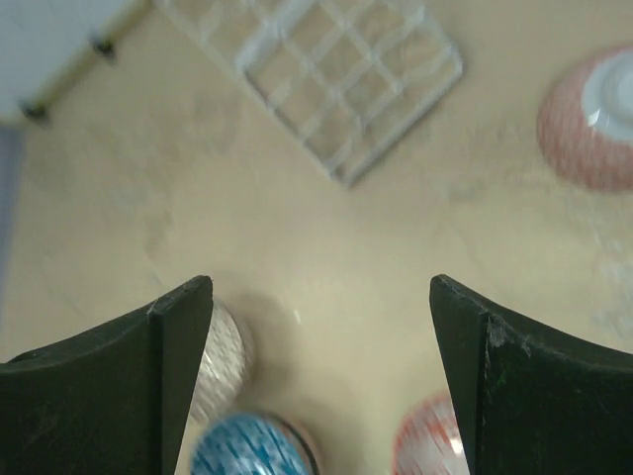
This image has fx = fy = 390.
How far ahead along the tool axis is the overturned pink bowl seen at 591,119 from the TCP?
16.2 centimeters
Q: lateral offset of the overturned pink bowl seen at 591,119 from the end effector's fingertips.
19.6 centimeters right
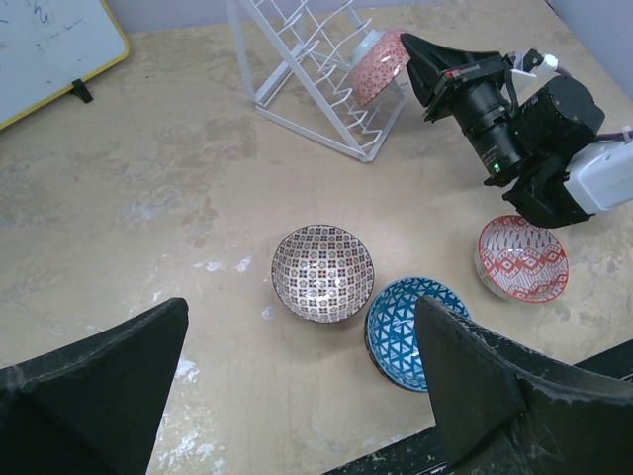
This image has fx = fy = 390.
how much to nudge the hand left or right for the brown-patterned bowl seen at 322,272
1.1 centimeters right
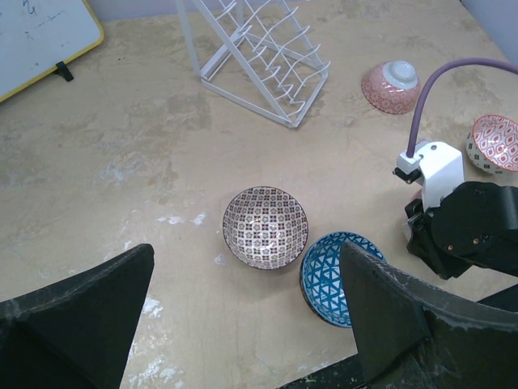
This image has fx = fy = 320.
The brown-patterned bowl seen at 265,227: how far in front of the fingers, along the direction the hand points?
20.3 centimeters
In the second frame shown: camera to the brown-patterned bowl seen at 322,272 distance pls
47.9 centimeters
